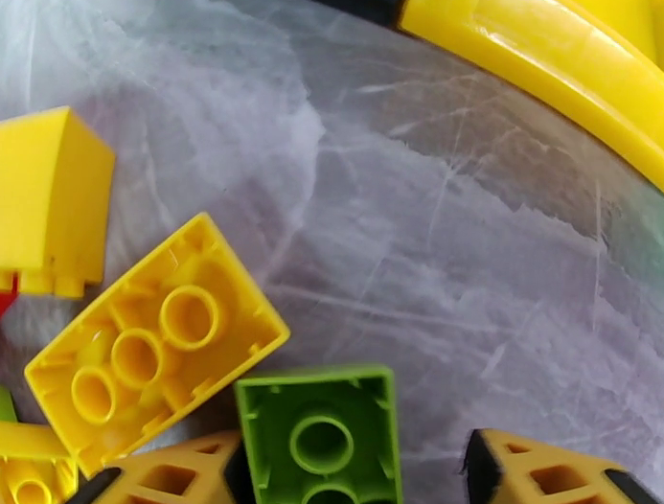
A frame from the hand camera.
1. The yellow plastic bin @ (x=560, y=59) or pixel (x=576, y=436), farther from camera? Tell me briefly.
Pixel (x=576, y=436), by depth.
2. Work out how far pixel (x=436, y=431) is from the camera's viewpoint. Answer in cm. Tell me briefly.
Approximately 9.9 cm.
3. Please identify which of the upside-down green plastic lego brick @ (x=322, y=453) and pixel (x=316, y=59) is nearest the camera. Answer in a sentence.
The upside-down green plastic lego brick @ (x=322, y=453) is closer.
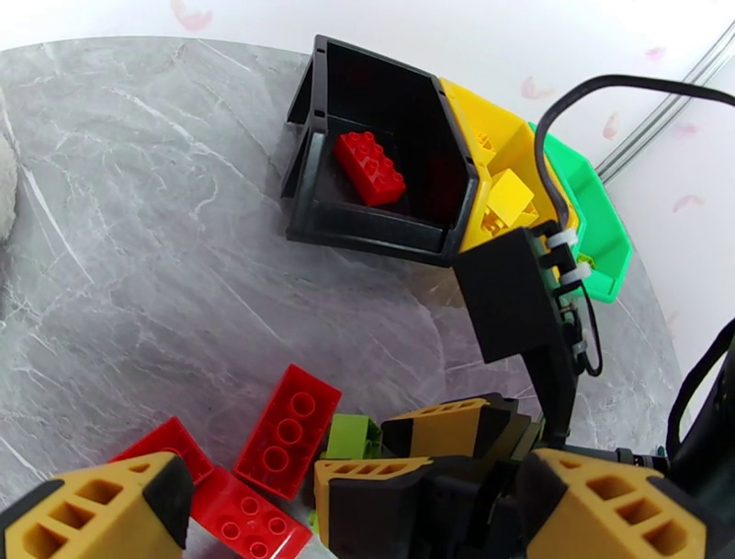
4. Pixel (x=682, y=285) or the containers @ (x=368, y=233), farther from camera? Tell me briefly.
Pixel (x=682, y=285), by depth.
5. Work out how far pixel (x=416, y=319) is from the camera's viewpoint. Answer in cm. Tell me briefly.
Approximately 27.2 cm.
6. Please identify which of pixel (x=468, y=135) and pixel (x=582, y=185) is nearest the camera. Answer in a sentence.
Pixel (x=468, y=135) is closer.
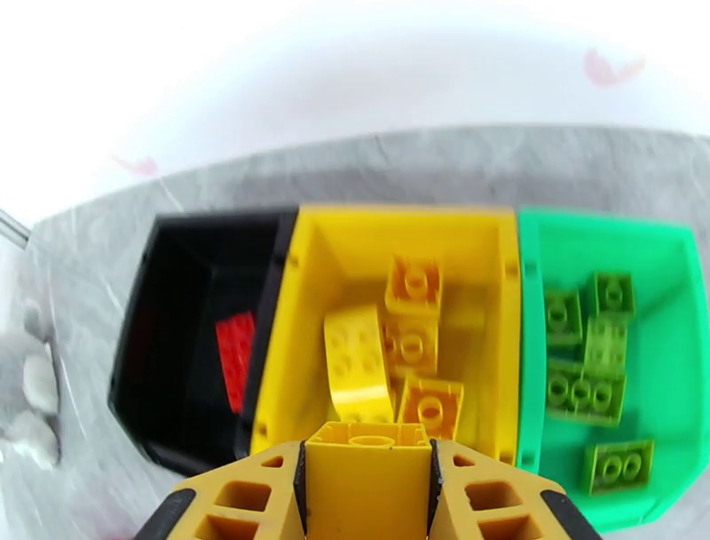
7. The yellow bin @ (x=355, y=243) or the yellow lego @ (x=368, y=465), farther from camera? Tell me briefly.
The yellow bin, by depth.
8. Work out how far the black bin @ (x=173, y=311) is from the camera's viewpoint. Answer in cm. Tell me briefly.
Approximately 25.4 cm.
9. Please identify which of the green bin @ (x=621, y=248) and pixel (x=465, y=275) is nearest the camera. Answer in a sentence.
The green bin @ (x=621, y=248) is closer.
